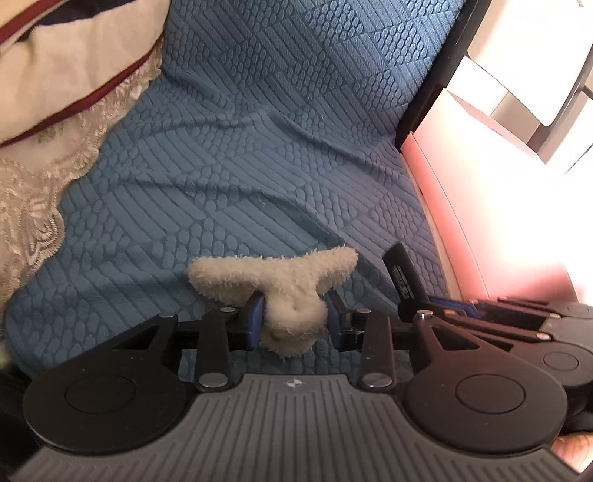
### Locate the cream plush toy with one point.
(x=285, y=296)

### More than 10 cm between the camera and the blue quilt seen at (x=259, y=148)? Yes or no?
yes

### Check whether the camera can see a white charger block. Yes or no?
no

